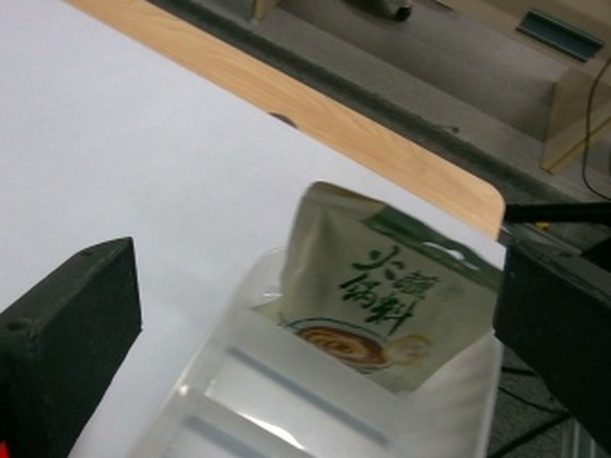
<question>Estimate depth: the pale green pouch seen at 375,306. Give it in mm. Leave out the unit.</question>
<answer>237</answer>
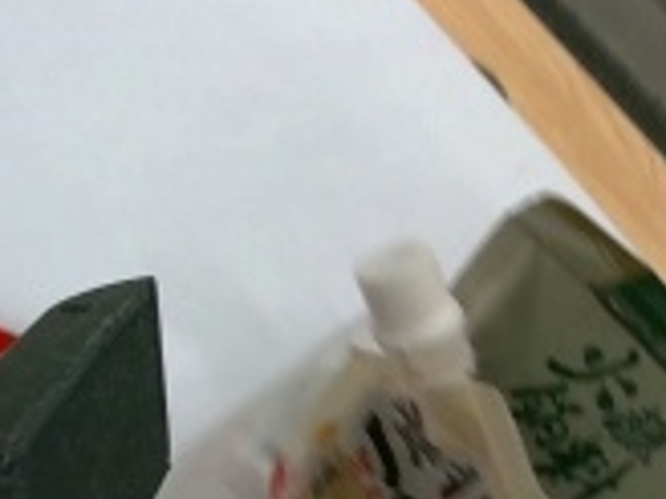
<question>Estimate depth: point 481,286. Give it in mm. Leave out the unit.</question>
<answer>258</answer>
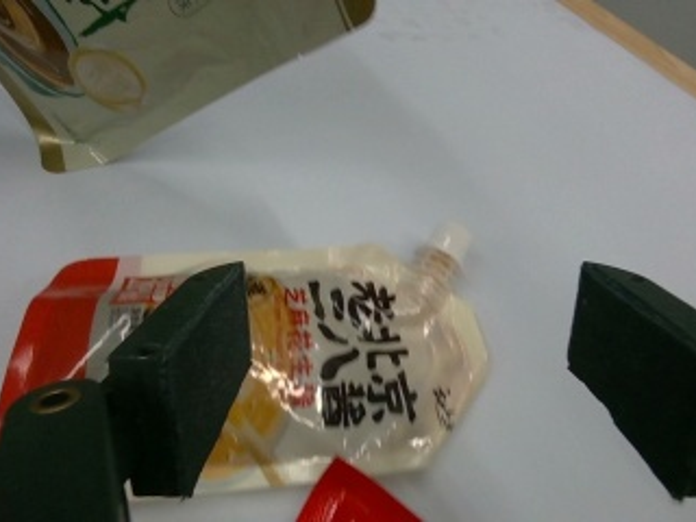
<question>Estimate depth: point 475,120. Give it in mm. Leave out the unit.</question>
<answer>284</answer>
